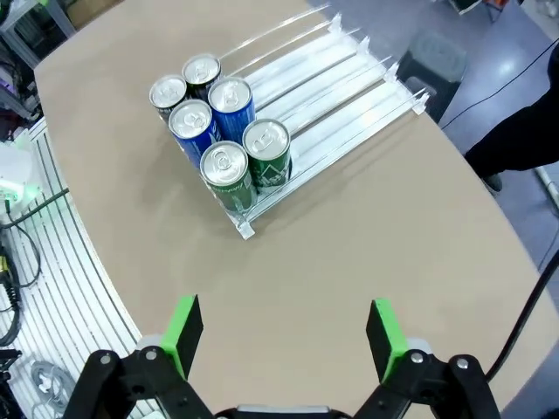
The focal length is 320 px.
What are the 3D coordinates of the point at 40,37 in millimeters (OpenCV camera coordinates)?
(-1575, -1193, 1393)

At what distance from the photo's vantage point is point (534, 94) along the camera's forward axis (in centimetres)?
152.6

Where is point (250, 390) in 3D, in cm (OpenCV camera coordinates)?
(-4.0, 25.1, 40.8)

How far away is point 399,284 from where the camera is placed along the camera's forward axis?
1.423ft

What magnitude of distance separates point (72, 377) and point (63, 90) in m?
0.638

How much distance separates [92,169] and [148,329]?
0.295 meters

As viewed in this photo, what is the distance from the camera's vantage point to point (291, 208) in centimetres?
46.3

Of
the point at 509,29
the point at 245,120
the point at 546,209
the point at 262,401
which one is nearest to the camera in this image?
the point at 245,120

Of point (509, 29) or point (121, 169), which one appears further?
point (509, 29)

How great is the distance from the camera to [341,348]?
0.417 metres

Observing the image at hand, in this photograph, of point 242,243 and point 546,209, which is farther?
point 546,209

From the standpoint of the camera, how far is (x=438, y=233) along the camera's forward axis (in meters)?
0.448

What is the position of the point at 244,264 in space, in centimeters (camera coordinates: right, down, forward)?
(-4.8, 6.7, 44.8)

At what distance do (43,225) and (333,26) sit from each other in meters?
0.781

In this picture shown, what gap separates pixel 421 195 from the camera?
1.514ft

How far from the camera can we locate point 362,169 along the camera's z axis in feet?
1.551

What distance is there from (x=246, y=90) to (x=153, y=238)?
0.866 feet

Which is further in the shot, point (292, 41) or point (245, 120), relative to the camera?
point (292, 41)

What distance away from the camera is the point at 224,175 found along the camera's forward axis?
32.7cm

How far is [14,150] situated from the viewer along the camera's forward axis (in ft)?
1.874

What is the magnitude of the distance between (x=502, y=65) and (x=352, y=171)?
2047 mm

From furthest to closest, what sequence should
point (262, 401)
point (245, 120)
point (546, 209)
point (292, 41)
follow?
point (546, 209) > point (292, 41) > point (262, 401) > point (245, 120)

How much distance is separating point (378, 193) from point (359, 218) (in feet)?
0.169
